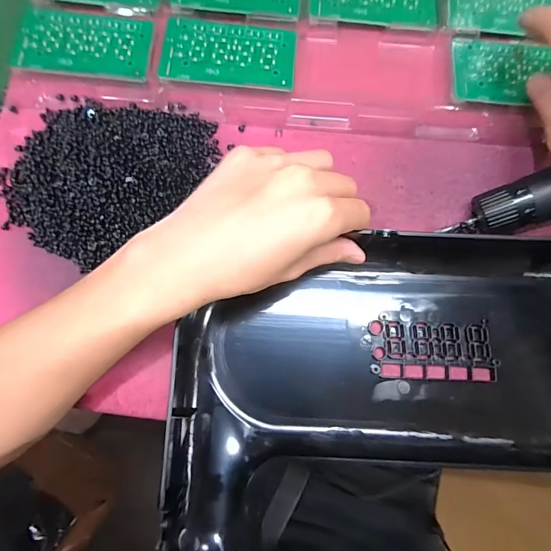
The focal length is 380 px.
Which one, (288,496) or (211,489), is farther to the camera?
(288,496)

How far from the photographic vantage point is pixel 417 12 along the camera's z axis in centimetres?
32.0

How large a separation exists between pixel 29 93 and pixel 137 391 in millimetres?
242

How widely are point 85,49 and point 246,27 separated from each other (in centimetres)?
13.0

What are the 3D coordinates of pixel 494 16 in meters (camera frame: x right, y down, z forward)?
(0.181, -0.215, 0.319)

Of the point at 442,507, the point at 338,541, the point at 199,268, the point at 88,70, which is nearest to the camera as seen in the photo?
the point at 199,268

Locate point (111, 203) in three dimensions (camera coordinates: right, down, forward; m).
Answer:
(-0.114, -0.050, 0.260)

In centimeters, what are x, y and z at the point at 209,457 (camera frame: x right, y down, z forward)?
(-4.3, 11.7, 24.3)

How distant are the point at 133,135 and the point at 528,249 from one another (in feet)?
1.017

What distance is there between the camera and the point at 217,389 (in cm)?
25.4

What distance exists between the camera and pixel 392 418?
10.38 inches

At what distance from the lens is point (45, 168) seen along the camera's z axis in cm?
27.1

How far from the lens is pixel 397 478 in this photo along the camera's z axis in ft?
1.345

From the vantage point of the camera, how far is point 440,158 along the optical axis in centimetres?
30.1

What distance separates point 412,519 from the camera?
1.308ft

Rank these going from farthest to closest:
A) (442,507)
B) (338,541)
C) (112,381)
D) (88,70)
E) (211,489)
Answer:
(442,507), (338,541), (88,70), (112,381), (211,489)

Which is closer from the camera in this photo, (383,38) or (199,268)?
(199,268)

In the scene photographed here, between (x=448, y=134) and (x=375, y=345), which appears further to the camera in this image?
(x=448, y=134)

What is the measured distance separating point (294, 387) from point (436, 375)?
9.9cm

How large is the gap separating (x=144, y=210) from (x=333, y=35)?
8.44 inches

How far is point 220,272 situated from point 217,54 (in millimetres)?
204

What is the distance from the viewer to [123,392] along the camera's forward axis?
10.21 inches

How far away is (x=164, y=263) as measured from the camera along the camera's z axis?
0.196 m
